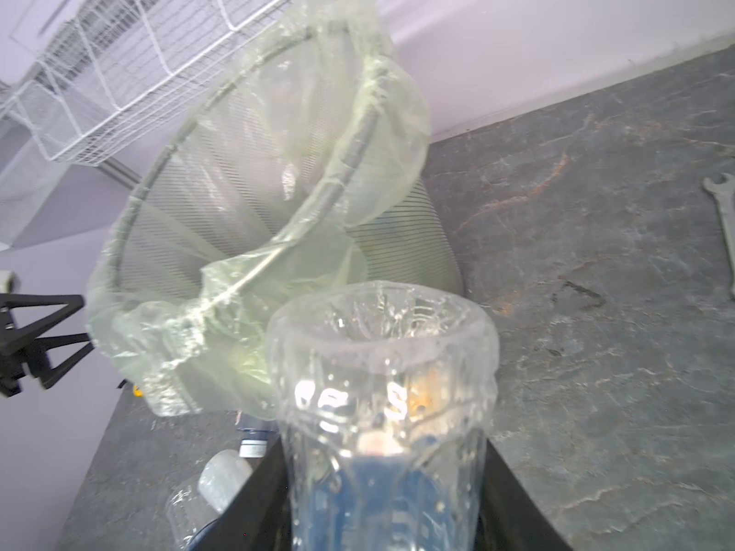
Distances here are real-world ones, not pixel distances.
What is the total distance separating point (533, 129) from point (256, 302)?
47.6 cm

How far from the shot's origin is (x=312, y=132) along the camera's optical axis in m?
0.330

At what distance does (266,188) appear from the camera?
351mm

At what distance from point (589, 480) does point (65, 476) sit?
2.865 ft

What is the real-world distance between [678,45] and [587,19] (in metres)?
0.137

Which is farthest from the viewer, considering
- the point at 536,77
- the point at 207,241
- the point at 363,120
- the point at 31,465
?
the point at 31,465

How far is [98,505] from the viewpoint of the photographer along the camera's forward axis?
585 millimetres

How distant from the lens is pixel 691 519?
0.759 ft

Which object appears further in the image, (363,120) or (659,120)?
(659,120)

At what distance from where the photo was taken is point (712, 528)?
0.225m

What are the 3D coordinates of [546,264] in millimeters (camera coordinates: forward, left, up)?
(360, -214, 13)

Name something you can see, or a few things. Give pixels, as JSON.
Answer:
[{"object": "held bottle", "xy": [382, 430]}]

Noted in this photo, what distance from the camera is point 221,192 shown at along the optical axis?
336mm

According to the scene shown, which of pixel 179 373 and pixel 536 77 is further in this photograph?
pixel 536 77

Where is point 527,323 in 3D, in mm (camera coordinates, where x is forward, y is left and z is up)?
(345, -181, -51)

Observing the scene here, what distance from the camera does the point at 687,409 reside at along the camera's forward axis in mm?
255

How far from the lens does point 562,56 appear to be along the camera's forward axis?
1.420 ft

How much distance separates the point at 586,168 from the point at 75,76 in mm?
840
